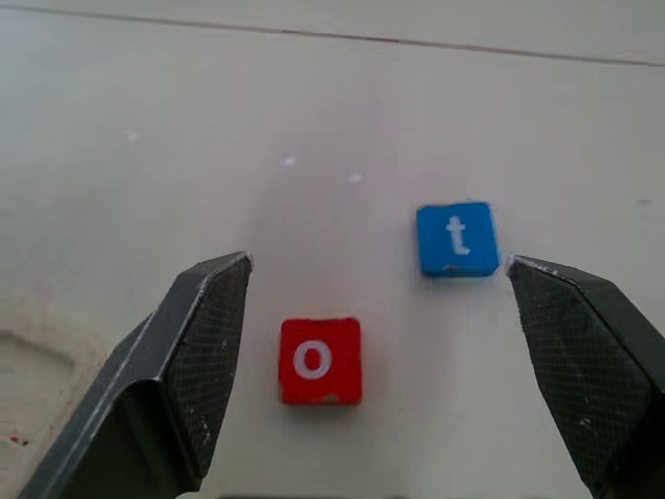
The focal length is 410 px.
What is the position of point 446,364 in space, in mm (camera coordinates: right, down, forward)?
(45, 44, 154)

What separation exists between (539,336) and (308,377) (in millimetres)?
88

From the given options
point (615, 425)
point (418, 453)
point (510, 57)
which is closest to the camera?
point (615, 425)

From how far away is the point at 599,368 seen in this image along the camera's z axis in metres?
0.066

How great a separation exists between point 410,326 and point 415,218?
5.0 cm

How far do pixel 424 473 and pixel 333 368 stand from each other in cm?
4.6

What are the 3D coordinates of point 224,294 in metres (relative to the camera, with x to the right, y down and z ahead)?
(-0.021, 0.009, 0.082)

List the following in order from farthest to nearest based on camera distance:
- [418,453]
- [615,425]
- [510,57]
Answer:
[510,57]
[418,453]
[615,425]

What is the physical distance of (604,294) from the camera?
2.81 inches

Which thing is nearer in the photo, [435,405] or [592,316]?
[592,316]

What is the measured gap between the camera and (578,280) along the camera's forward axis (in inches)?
2.98

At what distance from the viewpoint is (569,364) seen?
0.244ft

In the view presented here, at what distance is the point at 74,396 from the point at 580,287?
6.98 inches

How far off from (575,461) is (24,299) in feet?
0.713

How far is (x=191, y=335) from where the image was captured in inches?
2.59

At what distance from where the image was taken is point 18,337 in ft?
0.580

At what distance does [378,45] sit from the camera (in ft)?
0.808

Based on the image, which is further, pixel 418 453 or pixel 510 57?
pixel 510 57

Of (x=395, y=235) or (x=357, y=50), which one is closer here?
(x=395, y=235)

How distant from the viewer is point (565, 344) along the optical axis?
0.250 ft

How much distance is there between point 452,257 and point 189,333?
0.417 ft

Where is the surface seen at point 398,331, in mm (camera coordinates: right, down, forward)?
(28, 33, 163)

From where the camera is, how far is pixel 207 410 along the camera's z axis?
0.070m
